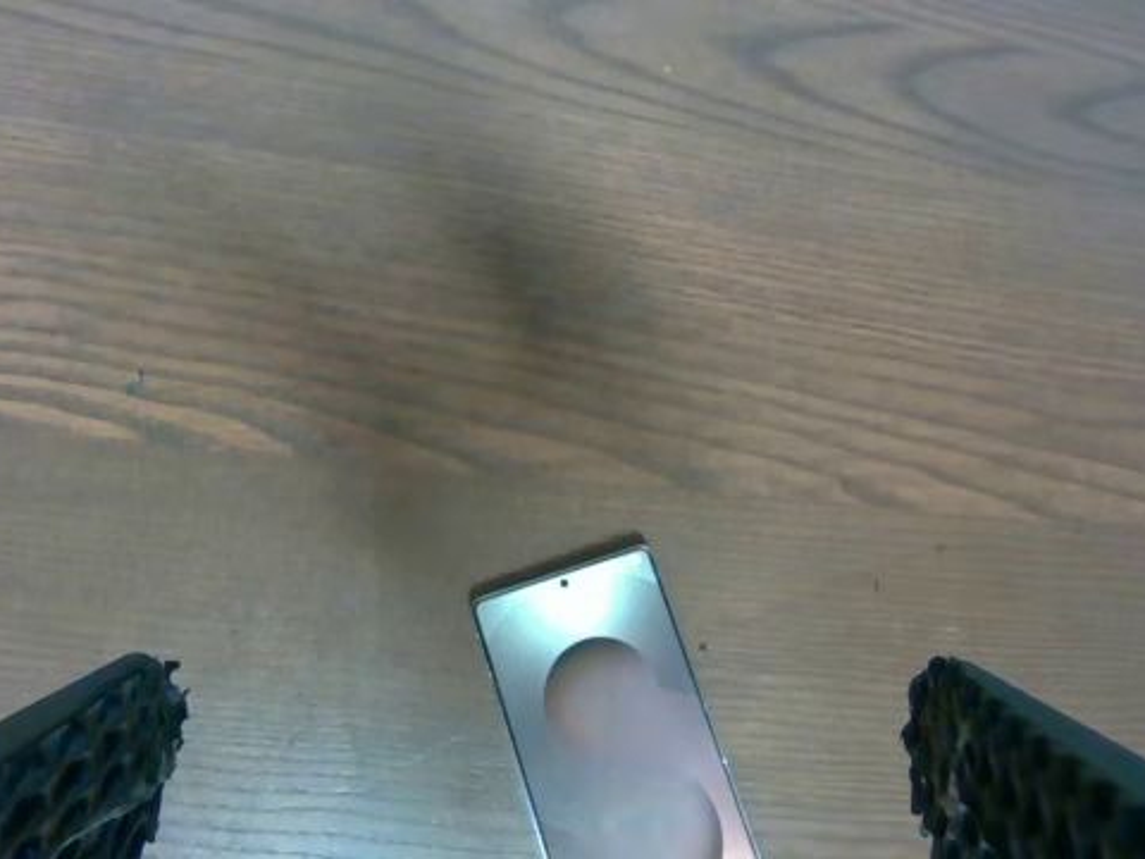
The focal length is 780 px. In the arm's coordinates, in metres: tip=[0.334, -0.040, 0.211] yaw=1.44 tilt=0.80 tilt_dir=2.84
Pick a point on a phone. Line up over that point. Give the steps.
Phone: pixel (611, 731)
Where the gripper would land: (451, 698)
Offset right in the picture ≈ 0.060 m
Offset up in the picture ≈ -0.011 m
Picture right, in the arm's axes = (cos(yaw), sin(yaw)) = (cos(1.44), sin(1.44)) = (0.130, 0.991)
Picture up, in the arm's axes = (-sin(yaw), cos(yaw)) = (-0.991, 0.130)
Move = offset right × picture right + offset up × picture up = 0.060 × (0.130, 0.991) + (-0.011) × (-0.991, 0.130) = (0.019, 0.058) m
New position = tip + move = (0.334, -0.040) + (0.019, 0.058) = (0.353, 0.018) m
Length of the move = √(0.019² + 0.058²) = 0.061 m
Lined up before the move (within 0.02 m)? 0.061 ≥ 0.02, so no
